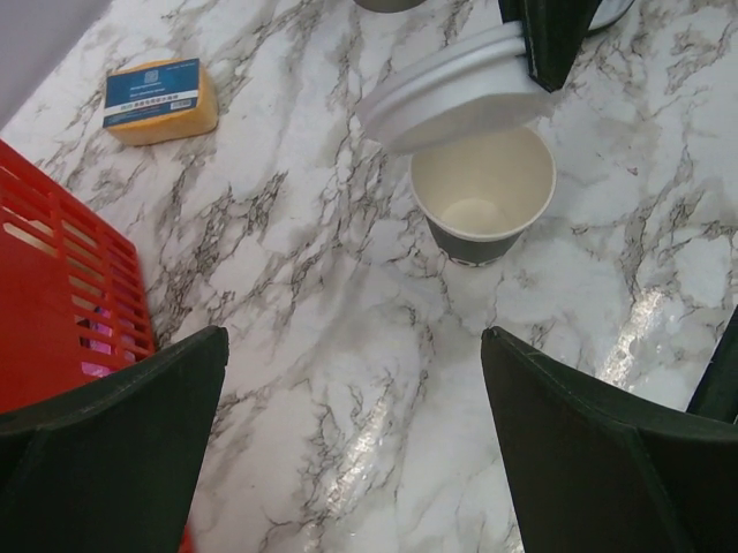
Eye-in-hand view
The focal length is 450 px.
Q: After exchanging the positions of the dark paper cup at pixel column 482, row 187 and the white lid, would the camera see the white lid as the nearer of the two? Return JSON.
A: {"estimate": "no"}
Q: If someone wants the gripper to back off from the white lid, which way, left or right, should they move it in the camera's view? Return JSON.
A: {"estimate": "left"}
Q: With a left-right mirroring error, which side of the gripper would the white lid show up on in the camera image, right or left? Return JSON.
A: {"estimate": "left"}
